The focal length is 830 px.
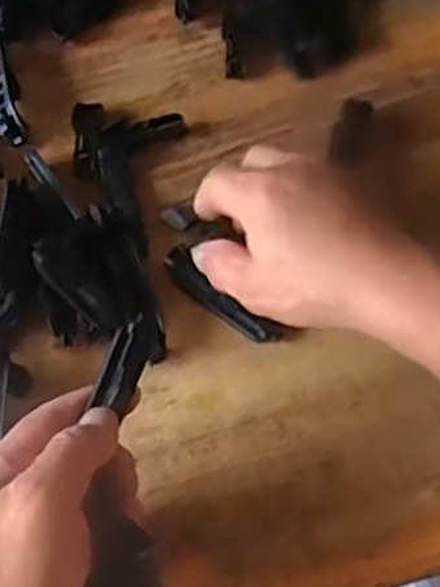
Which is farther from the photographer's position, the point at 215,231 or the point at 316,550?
the point at 215,231

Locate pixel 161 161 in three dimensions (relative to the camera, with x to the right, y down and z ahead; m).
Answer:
(-0.036, -0.078, 0.513)

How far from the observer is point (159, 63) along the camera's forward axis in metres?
0.558

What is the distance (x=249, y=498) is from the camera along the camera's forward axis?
41.2 centimetres

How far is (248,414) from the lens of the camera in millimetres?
440

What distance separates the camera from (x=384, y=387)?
1.476 feet

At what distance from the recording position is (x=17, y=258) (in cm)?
45.0

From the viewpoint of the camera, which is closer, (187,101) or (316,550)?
(316,550)

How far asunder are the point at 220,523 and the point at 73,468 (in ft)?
0.346

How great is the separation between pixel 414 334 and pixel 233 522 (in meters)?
0.127

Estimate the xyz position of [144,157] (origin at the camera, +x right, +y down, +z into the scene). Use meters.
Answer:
(-0.046, -0.080, 0.511)

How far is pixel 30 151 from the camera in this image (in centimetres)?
50.1

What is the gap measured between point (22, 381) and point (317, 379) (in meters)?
0.158

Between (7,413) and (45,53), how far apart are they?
25.3cm

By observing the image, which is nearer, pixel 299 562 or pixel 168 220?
pixel 299 562

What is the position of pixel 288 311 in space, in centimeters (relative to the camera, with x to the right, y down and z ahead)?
(3.2, 0.9, 39.7)

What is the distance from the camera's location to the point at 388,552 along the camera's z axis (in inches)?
15.81

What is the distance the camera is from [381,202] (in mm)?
454

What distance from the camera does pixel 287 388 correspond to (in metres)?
0.447

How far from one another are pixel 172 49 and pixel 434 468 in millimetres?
314

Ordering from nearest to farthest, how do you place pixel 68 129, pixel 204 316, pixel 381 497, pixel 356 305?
pixel 356 305, pixel 381 497, pixel 204 316, pixel 68 129

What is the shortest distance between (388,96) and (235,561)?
0.306 meters

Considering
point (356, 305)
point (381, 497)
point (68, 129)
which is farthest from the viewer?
point (68, 129)
